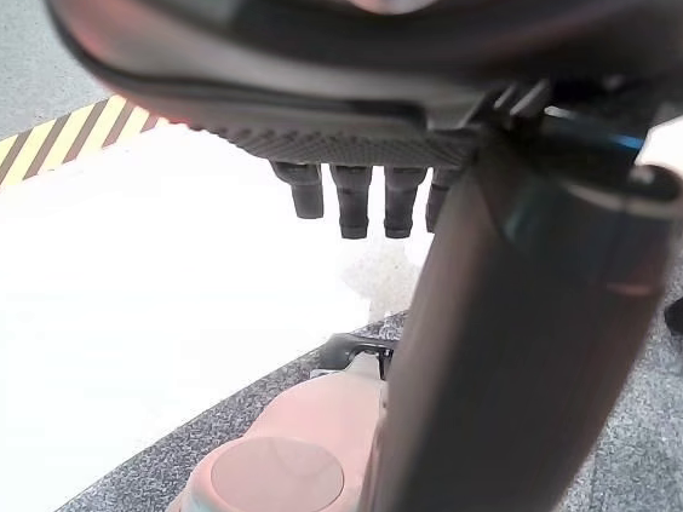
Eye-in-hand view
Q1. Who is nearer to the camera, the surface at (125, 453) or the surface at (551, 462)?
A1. The surface at (551, 462).

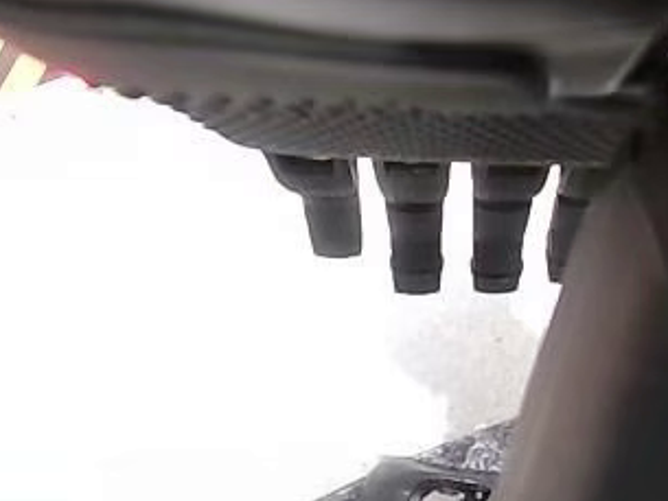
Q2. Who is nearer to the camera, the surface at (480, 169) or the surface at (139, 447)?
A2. The surface at (480, 169).

